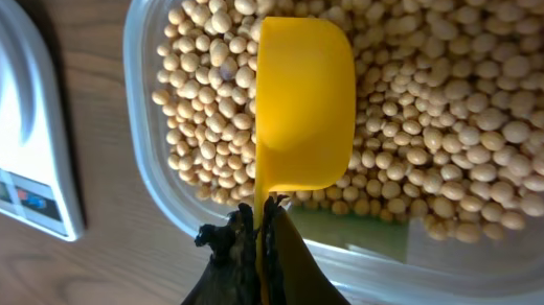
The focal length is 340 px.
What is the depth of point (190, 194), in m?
0.150
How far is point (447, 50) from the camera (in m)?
0.109
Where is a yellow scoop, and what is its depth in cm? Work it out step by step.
Location: (307, 102)
Edge pixels: (304, 189), (307, 19)
Apparent size = √((307 − 304)² + (189 − 19)²) = 170 px
Actual size ≈ 5.3 cm
Depth = focal length × actual size ÷ apparent size = 340 × 5.3 ÷ 170 = 10.6 cm
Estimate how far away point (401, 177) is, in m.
0.121
